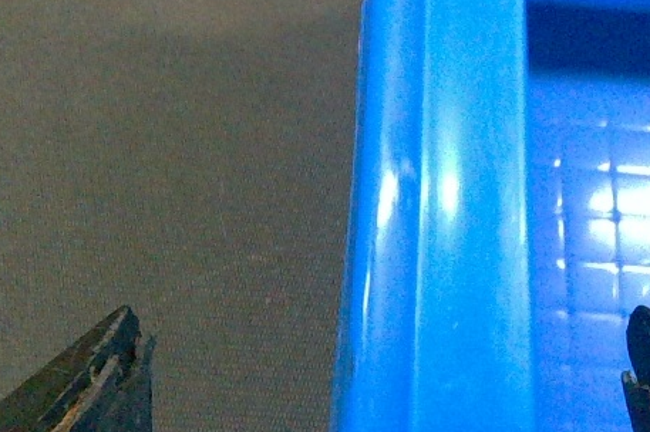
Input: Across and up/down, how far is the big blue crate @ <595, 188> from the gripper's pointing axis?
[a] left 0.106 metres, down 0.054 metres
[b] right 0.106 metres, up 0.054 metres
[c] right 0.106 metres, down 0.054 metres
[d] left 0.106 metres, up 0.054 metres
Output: [c] right 0.106 metres, down 0.054 metres
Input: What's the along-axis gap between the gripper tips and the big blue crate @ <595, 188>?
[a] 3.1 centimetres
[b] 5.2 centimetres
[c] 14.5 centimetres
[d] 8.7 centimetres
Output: [c] 14.5 centimetres
